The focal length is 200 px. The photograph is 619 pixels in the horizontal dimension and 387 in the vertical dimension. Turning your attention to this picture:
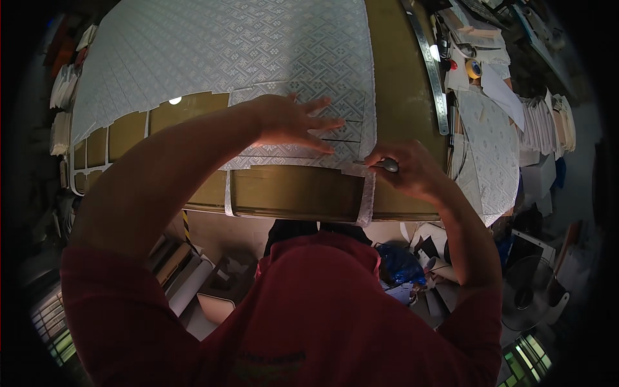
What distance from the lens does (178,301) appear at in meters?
1.012

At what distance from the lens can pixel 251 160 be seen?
1.259 ft

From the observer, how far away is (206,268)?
138.9cm

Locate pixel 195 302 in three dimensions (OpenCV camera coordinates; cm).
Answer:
(-81.6, 83.9, 111.6)

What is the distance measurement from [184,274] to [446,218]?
5.551ft

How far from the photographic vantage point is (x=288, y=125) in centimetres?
28.3

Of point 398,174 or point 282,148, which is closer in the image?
point 398,174

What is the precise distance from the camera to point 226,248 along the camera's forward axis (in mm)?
1474

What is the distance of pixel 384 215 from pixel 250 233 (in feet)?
4.097

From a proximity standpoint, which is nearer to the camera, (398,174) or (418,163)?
(418,163)

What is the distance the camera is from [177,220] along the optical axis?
1449 mm

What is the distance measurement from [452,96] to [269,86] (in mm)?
425

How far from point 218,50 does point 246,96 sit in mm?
159

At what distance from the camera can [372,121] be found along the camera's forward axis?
0.349 meters

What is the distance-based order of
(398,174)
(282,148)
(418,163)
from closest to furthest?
1. (418,163)
2. (398,174)
3. (282,148)

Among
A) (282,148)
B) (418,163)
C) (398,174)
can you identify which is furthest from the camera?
(282,148)

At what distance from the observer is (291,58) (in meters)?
0.343

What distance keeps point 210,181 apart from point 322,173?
0.789ft

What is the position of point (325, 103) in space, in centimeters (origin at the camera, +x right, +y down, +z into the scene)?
(3.6, -15.7, 34.2)

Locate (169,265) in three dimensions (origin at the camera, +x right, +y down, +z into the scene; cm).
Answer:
(-107.5, 60.5, 119.6)

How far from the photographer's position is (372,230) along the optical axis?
1.325 meters

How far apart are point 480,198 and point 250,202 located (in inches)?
22.11
